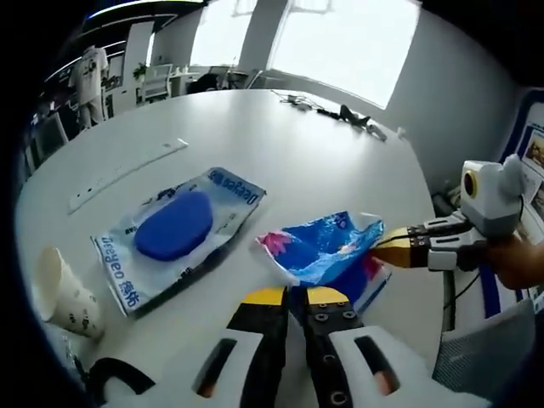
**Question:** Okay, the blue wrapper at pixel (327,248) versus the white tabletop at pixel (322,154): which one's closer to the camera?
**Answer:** the blue wrapper

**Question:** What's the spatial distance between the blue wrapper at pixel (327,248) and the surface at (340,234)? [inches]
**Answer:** 1.2 in

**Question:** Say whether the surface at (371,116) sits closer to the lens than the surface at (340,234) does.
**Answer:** nope

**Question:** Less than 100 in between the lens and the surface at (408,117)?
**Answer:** yep

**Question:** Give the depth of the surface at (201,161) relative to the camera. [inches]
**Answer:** 11.4 in

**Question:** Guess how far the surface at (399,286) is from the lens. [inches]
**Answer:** 7.9 in

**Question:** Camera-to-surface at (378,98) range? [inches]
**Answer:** 63.5 in

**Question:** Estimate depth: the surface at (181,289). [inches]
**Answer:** 5.5 in

